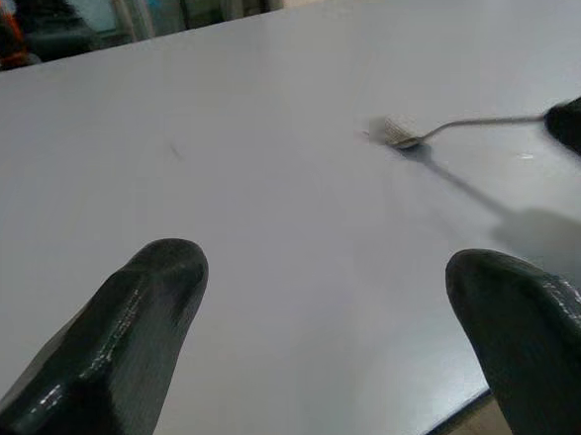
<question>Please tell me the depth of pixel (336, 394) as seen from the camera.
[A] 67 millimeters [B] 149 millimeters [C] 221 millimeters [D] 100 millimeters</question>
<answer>[B]</answer>
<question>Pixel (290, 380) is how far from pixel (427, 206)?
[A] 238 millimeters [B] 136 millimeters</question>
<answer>[B]</answer>
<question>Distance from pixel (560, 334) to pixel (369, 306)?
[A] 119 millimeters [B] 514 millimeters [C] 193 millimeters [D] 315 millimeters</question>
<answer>[A]</answer>
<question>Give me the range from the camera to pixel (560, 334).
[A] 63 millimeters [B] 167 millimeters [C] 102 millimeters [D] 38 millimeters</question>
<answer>[A]</answer>
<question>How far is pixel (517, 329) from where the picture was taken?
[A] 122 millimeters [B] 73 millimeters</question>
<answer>[B]</answer>
